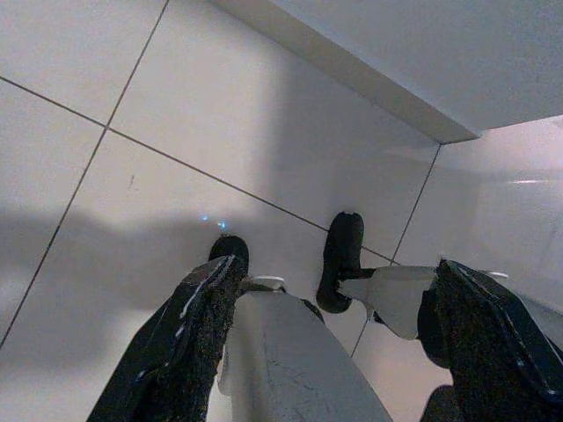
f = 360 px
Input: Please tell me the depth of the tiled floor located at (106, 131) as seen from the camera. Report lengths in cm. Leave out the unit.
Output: 57.6
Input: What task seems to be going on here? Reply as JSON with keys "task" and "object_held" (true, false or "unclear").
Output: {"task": "unclear; gripper pointed down at the floor near people's feet, no manipulation evident", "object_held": "unclear"}
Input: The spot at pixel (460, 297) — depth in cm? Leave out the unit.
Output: 9.6
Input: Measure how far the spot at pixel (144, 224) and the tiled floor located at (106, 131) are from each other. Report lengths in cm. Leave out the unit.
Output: 16.3
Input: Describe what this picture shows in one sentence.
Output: A downward view past dark gripper parts and pale grey or white pieces at the bottom, showing a light, shiny tiled floor with dark shoes on it and a pale raised edge at the upper right.
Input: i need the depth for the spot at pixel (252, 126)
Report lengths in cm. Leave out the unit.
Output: 64.3
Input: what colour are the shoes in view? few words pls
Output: Black or very dark
